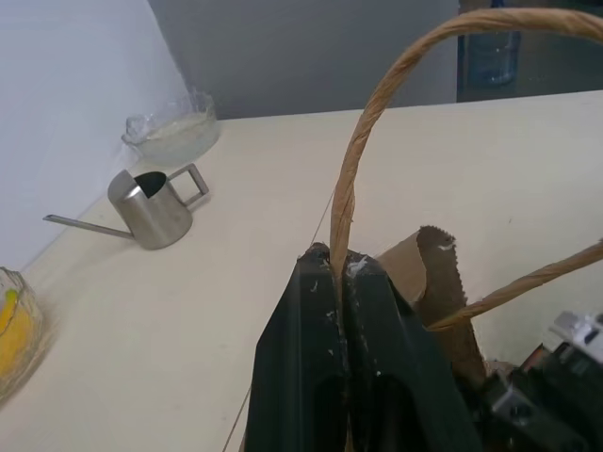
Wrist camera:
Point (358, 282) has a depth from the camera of 0.07 metres.
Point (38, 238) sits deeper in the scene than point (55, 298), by 0.10 metres.
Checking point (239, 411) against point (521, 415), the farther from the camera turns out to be point (239, 411).
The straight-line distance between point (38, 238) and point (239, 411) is 0.47 metres.
